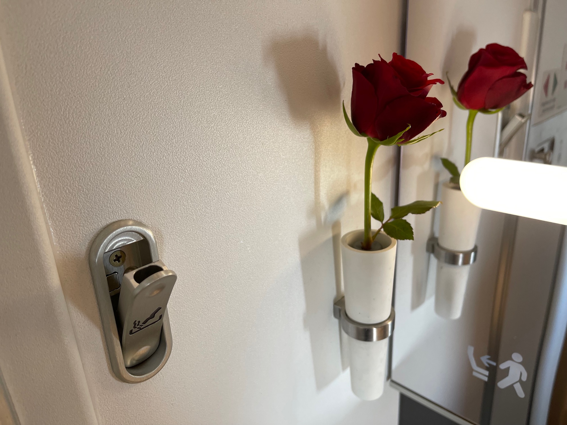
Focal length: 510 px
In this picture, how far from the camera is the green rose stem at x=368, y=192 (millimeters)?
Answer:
358 mm
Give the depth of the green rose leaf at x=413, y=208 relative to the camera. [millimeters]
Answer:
359 mm
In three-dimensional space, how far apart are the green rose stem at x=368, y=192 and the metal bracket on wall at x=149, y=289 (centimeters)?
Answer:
17.3 cm
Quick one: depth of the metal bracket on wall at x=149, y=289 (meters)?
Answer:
0.252 m
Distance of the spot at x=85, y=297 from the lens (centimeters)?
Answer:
25.9 cm
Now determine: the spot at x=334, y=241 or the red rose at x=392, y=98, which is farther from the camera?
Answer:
the spot at x=334, y=241
